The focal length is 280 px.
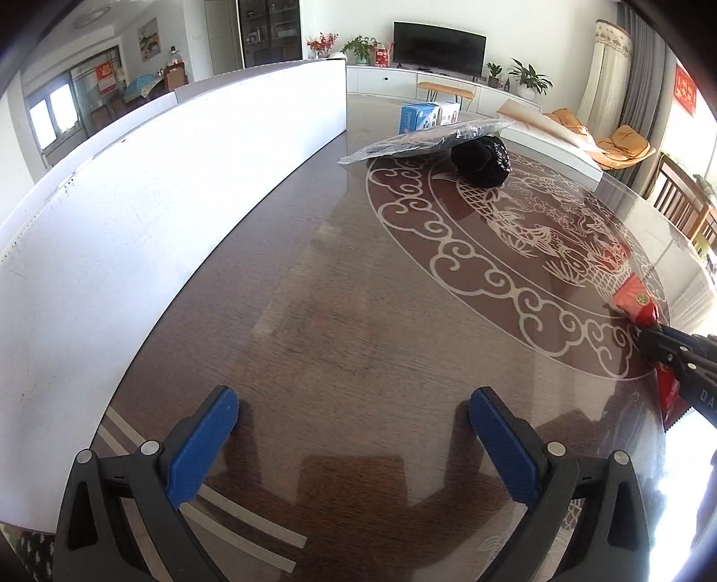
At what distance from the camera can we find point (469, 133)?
0.661 feet

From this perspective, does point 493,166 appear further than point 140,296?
Yes

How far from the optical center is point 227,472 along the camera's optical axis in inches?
3.72

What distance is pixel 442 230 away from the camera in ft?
0.588

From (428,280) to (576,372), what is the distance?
10.7cm

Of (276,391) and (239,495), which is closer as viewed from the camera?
(239,495)

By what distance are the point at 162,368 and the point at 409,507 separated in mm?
137

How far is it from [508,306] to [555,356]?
0.041 metres

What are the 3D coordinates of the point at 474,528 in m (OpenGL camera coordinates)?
(0.051, -0.090, -0.079)

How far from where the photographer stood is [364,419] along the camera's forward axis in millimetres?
110

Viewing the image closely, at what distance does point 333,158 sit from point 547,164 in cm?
31.7

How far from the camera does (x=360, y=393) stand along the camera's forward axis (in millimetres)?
117

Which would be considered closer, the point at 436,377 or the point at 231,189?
the point at 436,377

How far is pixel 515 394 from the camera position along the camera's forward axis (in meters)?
0.113

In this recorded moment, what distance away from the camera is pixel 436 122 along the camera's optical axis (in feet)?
0.934

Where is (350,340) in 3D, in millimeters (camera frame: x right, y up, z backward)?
(0, -14, -132)

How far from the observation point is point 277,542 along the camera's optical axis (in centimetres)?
7.8

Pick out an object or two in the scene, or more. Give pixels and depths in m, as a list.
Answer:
- tall white panel [135, 233]: 0.103 m
